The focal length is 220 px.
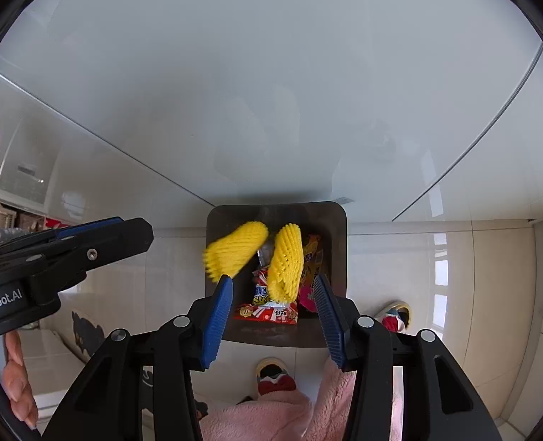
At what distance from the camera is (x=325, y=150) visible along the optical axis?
206mm

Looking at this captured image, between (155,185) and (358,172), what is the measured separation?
28.7 cm

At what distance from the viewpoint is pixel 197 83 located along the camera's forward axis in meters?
0.119

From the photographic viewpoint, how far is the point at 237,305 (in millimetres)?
367

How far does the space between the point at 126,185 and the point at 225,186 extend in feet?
0.545

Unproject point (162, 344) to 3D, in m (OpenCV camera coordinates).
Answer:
(-0.038, 0.043, 0.061)

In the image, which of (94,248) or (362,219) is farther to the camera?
(362,219)

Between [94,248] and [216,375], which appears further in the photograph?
[216,375]

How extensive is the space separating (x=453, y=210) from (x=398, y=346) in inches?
18.47

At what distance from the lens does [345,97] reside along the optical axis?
0.130 meters

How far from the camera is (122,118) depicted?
14.1 cm

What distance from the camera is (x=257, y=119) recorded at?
0.530 feet

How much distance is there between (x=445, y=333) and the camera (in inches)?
17.02

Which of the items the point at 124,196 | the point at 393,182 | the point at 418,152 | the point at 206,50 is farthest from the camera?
the point at 124,196

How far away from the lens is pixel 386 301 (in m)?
0.506

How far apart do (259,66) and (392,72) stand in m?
0.083

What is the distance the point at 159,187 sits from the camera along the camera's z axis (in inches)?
12.08

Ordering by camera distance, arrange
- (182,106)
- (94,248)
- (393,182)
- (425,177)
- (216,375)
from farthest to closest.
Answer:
(216,375)
(393,182)
(425,177)
(182,106)
(94,248)

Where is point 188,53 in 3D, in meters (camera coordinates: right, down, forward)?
(-0.047, -0.097, 0.093)

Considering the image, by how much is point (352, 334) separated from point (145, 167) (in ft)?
0.899

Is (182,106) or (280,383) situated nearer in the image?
(182,106)

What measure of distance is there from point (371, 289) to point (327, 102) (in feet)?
1.715

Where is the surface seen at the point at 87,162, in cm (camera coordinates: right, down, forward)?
(-23.8, -7.8, 20.1)
